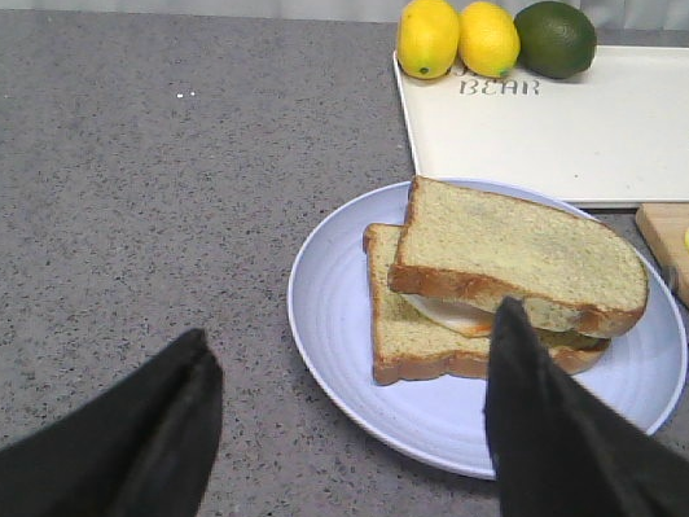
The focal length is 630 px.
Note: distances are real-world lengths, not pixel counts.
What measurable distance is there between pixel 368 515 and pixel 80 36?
0.577m

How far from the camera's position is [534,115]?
0.575 m

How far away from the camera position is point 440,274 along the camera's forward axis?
0.330 m

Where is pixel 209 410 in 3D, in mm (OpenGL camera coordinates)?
(-22, -24, -105)

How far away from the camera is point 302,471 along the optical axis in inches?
12.61

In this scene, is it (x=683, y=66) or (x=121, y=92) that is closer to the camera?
(x=121, y=92)

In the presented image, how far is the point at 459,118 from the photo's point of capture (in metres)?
0.568

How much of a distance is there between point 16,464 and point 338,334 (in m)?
0.301

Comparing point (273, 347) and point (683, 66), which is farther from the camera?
point (683, 66)

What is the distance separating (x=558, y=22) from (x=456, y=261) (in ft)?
1.200

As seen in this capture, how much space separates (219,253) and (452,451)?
0.675ft

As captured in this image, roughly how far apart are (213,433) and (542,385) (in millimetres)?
55

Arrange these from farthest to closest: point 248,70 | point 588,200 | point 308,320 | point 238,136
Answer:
1. point 248,70
2. point 238,136
3. point 588,200
4. point 308,320

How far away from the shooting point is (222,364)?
367mm

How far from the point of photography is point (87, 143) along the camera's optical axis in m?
0.526

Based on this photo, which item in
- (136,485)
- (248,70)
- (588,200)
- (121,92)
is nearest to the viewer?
(136,485)

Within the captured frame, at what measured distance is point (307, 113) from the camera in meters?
0.572

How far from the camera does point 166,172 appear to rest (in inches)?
19.66

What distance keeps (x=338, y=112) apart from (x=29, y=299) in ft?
0.990

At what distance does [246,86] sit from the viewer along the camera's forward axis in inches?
23.79

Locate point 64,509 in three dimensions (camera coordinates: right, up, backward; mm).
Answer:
(-29, -26, -68)

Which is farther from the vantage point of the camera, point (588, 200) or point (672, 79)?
point (672, 79)

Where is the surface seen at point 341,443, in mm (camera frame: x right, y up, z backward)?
(-2, -95, -332)
